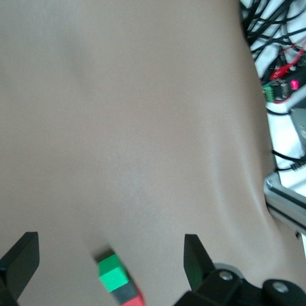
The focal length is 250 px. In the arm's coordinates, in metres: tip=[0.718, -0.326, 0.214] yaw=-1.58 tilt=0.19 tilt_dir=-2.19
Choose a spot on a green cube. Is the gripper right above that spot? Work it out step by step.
Green cube: pixel (113, 276)
Going straight down, the gripper lands at: (98, 168)
Offset right in the image ≈ 0.016 m
Offset up in the image ≈ -0.176 m
Image right, in the arm's axes = (cos(yaw), sin(yaw)) = (cos(-1.58), sin(-1.58)) = (-0.009, -1.000)
Image up, in the arm's axes = (-sin(yaw), cos(yaw)) = (1.000, -0.009)
Move = offset right × image right + offset up × image up = 0.016 × (-0.009, -1.000) + (-0.176) × (1.000, -0.009) = (-0.176, -0.014) m
New position = tip + move = (0.718, -0.326) + (-0.176, -0.014) = (0.542, -0.340) m
Distance to move = √((-0.176)² + (-0.014)²) = 0.177 m
Lined up (within 0.02 m)? 0.177 ≥ 0.02, so no
